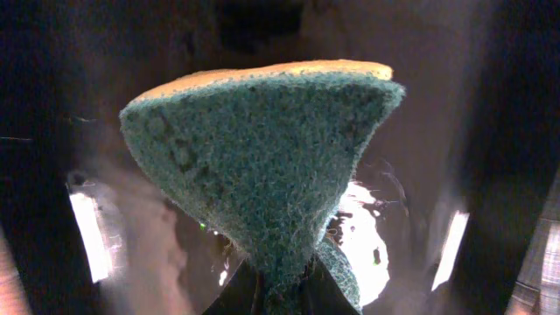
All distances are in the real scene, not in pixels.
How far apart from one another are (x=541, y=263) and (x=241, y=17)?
186mm

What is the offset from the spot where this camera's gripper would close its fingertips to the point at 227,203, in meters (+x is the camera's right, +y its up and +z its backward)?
(-0.012, 0.023, 0.027)

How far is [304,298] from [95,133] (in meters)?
0.103

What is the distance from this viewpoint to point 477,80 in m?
0.115

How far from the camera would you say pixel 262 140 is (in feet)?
0.209

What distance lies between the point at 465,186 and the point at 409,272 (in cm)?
5.3

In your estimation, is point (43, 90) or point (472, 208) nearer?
point (43, 90)

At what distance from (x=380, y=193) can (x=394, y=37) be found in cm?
6.7

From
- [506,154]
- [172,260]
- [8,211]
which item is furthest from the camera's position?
[172,260]

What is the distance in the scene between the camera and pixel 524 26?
0.102m

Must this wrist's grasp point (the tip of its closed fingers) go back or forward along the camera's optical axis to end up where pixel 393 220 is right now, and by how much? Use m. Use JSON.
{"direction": "forward", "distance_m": 0.040}

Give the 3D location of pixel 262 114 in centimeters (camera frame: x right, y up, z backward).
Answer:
(-0.4, 1.0, -6.2)

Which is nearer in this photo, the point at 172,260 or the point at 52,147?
the point at 52,147

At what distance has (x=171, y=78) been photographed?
0.356ft

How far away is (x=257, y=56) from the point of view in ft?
0.352

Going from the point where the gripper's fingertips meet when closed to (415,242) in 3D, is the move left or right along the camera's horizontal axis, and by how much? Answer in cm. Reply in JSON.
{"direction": "right", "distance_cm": 6.7}

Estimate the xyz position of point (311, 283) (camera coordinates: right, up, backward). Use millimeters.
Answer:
(7, -29, -67)

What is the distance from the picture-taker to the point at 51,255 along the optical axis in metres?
0.110

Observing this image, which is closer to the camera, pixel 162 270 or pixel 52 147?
pixel 52 147

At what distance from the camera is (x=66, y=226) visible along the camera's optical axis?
115mm

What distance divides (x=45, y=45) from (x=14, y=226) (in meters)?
0.064

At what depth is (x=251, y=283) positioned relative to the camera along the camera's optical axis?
6.6cm

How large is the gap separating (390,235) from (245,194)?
0.099 metres

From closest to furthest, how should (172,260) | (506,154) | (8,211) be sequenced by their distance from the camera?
(8,211) < (506,154) < (172,260)

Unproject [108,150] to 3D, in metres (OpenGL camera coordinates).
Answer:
(-0.071, 0.003, -0.116)

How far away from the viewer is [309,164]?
0.067 meters

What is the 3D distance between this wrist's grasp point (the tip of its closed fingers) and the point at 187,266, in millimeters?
64
